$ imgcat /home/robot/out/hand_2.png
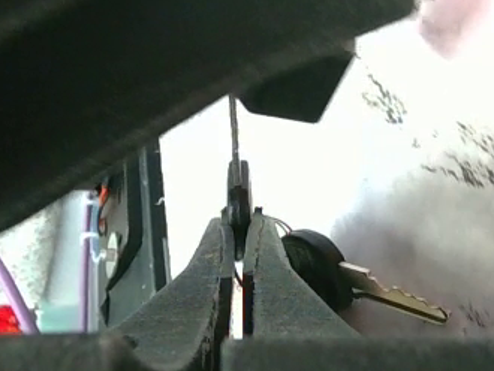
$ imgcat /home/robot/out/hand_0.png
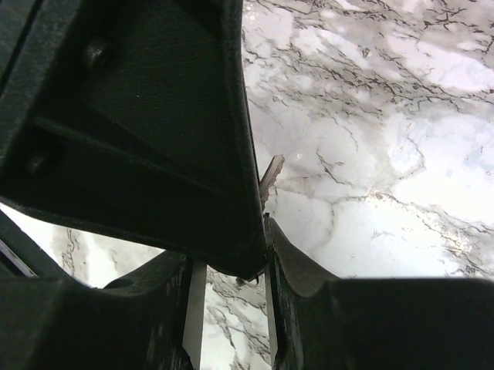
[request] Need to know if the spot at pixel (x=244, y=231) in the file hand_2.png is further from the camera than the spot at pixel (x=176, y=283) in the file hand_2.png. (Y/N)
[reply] Y
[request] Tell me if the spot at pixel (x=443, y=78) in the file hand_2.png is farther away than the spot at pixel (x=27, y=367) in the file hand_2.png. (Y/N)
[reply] Y
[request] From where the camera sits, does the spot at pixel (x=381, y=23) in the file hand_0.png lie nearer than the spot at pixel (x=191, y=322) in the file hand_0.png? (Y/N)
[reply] N
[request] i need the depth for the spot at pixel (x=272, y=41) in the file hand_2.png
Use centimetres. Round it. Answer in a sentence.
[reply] Looking through the camera, the spot at pixel (x=272, y=41) in the file hand_2.png is about 8 cm away.
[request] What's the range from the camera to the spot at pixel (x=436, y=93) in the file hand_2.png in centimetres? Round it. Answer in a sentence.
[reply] The spot at pixel (x=436, y=93) in the file hand_2.png has a depth from the camera of 12 cm.
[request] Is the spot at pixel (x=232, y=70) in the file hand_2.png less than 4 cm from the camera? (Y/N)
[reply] N
